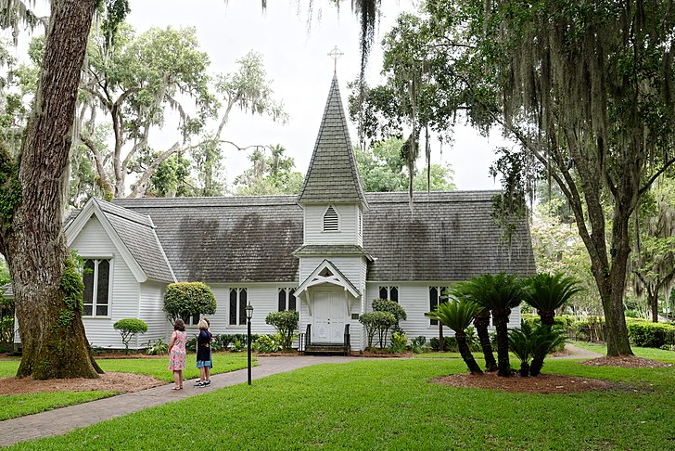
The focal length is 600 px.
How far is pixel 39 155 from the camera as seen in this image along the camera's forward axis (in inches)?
502

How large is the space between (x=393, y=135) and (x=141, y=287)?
11084 mm

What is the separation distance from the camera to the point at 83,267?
2241 cm

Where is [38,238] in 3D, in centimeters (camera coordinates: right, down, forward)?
(-638, 27, 1264)

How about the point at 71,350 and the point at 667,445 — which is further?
the point at 71,350

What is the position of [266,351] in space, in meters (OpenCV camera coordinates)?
(-2.69, 4.75, 22.57)

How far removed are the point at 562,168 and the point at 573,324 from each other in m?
19.7

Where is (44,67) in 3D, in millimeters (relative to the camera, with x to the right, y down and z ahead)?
(-6330, -3421, 12836)

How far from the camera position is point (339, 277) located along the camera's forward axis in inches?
880

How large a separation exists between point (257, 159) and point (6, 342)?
957 inches

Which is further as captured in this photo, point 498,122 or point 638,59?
point 498,122

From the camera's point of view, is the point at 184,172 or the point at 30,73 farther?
the point at 184,172

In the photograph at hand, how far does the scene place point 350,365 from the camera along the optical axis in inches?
668

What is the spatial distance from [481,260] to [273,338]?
9.04 metres

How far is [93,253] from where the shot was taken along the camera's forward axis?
2270cm

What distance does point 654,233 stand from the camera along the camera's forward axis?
2867 cm

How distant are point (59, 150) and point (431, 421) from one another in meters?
9.64

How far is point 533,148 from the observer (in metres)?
16.1

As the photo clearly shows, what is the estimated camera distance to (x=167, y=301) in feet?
74.0

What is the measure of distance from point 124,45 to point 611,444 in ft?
105

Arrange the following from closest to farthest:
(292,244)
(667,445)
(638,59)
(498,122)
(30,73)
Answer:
(667,445) < (638,59) < (498,122) < (292,244) < (30,73)

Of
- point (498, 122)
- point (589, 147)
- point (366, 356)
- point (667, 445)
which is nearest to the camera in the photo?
point (667, 445)

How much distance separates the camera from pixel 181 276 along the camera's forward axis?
2534 centimetres
